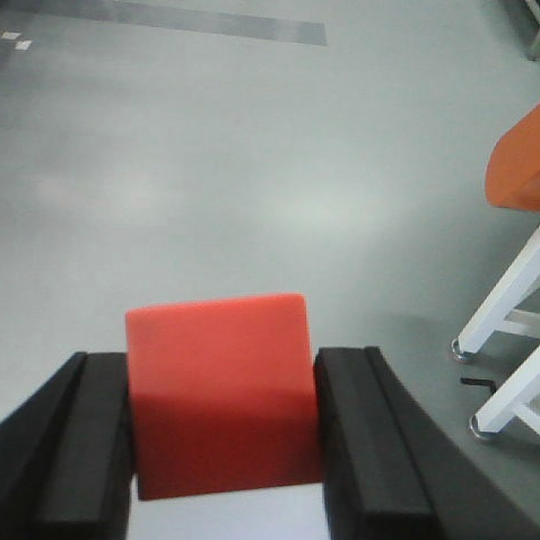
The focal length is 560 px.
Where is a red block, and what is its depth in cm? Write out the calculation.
Position in the image: (223, 381)
Edges: (213, 301), (231, 490)
Apparent span = sqrt((231 - 213)^2 + (490 - 301)^2) = 190 px
Actual span ≈ 4.1 cm
Distance = focal length * actual span / apparent span = 560 * 4.1 / 190 = 12.1 cm
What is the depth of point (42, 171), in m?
1.611
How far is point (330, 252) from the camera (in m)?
1.524
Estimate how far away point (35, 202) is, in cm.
152.5
